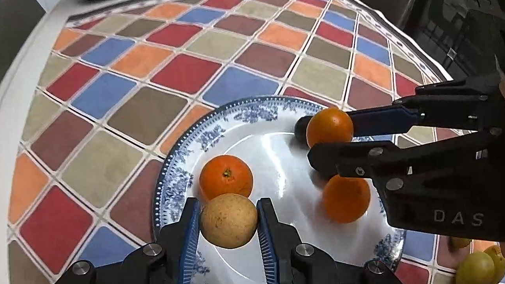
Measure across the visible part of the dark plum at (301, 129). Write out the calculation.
True size ≈ 2.5 cm
Edges: (299, 143), (304, 116)
Size in the image = √((304 − 299)² + (143 − 116)²) = 27 px
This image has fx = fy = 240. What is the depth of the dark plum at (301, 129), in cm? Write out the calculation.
Depth = focal length × true size / size in the image = 240 × 2.5 / 27 = 22.2 cm
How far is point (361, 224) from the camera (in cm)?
17.6
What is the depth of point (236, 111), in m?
0.233
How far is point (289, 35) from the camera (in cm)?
35.1
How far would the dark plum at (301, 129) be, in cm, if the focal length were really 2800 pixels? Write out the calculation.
Depth = focal length × true size / size in the image = 2800 × 2.5 / 27 = 259.3 cm
